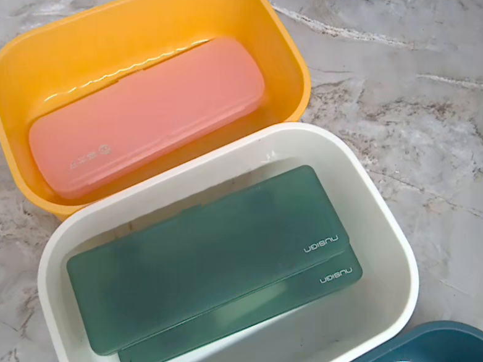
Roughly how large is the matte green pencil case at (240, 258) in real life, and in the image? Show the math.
True size ≈ 19.3 cm
Opposite edges: (83, 323), (338, 219)
Size in pixels = √((338 - 83)² + (323 - 219)²) = 275 px
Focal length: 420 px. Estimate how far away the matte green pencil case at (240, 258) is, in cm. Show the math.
Distance = focal length · true size / size in pixels = 420 · 19.3 / 275 = 29.5 cm
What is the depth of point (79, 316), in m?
0.311
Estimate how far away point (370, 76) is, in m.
0.414
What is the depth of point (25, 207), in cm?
36.5
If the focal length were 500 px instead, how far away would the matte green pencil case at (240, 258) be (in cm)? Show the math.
Distance = focal length · true size / size in pixels = 500 · 19.3 / 275 = 35.1 cm
